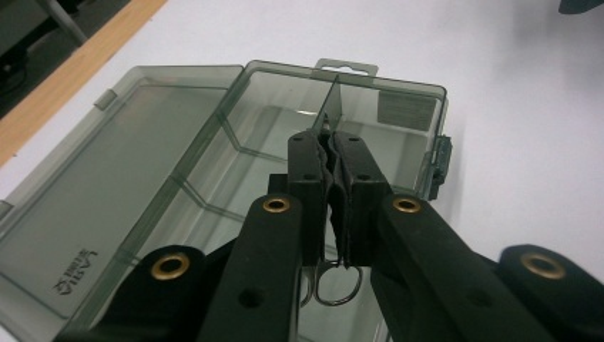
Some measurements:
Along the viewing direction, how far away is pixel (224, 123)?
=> 20.8 centimeters
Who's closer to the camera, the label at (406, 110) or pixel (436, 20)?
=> the label at (406, 110)
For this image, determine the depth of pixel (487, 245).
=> 16.4 centimeters
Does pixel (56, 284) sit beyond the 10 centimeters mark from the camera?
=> yes
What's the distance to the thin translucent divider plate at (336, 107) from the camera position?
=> 20.6 centimeters
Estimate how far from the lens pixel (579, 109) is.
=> 20.0 centimeters
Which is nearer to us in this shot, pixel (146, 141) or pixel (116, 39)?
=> pixel (146, 141)
